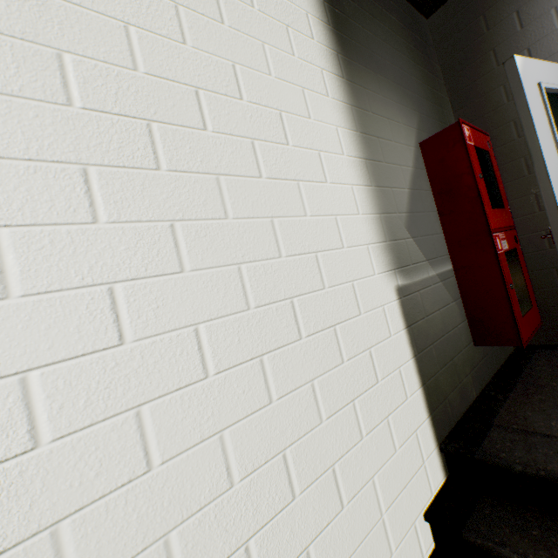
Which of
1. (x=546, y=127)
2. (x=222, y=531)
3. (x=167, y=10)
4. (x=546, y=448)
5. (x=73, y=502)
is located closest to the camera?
(x=73, y=502)

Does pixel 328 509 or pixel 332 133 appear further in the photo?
pixel 332 133

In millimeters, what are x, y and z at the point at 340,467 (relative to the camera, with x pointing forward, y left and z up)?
(1105, -244, -748)

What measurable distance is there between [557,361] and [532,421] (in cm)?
97

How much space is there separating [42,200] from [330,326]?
1042 millimetres

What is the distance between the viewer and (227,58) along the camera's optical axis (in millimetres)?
1141

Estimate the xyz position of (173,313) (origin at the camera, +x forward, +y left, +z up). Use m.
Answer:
(0.83, 0.32, -0.10)

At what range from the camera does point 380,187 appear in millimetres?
1682

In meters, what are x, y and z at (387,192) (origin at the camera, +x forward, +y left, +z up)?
(1.72, -0.67, 0.54)

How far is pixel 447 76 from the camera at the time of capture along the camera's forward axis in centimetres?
277

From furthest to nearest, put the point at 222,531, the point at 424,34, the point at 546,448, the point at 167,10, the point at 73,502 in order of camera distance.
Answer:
the point at 424,34
the point at 546,448
the point at 167,10
the point at 222,531
the point at 73,502

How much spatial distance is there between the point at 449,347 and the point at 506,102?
7.50ft

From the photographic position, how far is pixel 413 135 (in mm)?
2113

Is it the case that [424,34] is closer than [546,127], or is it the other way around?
[546,127]

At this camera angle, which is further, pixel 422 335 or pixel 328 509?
pixel 422 335

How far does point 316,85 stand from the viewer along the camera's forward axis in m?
1.47

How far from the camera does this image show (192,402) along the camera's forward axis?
0.82 metres

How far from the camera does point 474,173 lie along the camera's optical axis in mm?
1903

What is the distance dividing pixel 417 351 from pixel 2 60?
6.50 feet

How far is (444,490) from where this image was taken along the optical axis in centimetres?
146

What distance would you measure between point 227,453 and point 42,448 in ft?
1.51

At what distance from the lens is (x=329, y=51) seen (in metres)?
1.61

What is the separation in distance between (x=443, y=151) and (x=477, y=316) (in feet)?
4.01
